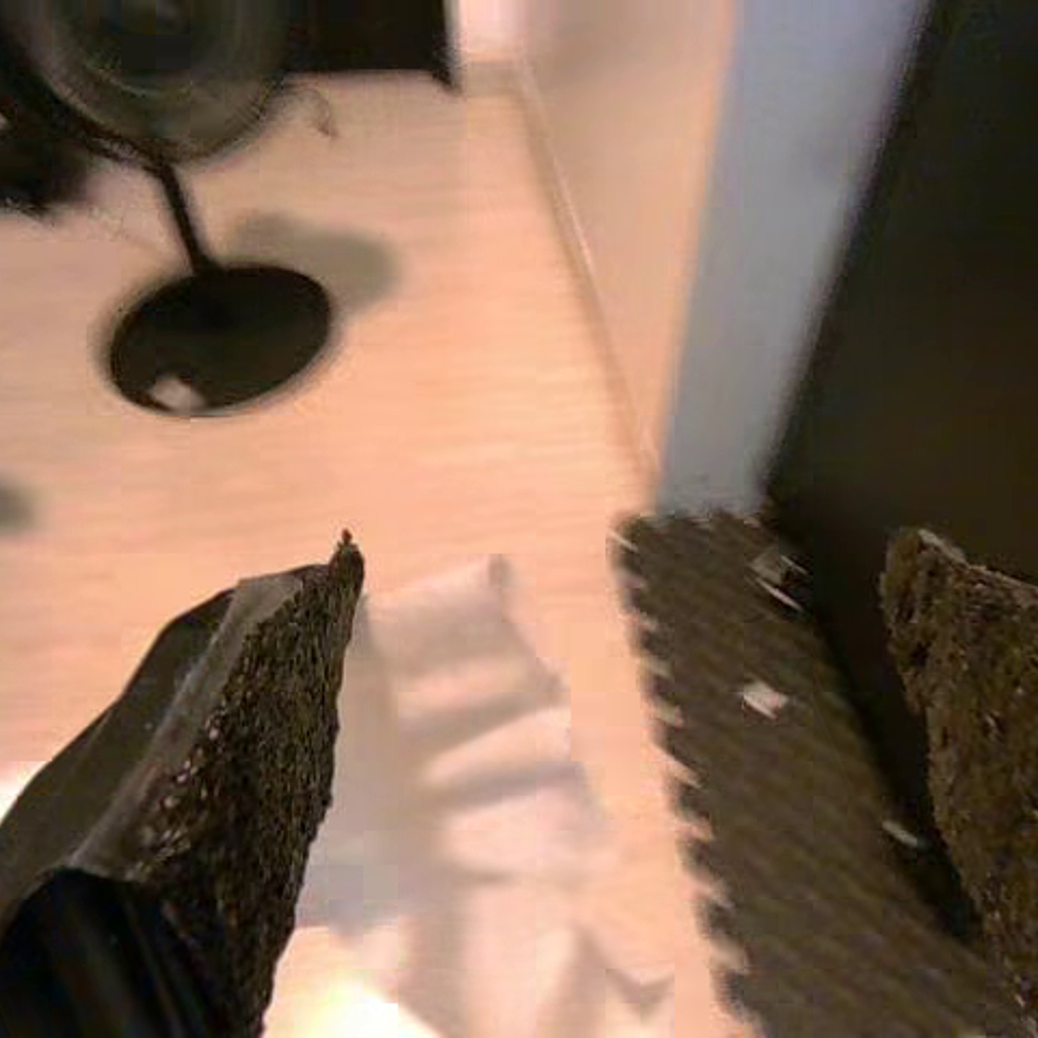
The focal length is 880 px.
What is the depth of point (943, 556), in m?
0.09
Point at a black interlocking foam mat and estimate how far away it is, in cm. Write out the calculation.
Position in the image: (762, 799)
Opposite edges: (679, 835), (865, 742)
Apparent span = √((865 - 679)² + (835 - 742)²) = 208 px
Real span ≈ 19.9 cm
Distance = focal length × real span / apparent span = 880 × 19.9 / 208 = 84.2 cm
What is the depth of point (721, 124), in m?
0.69
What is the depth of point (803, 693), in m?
0.87
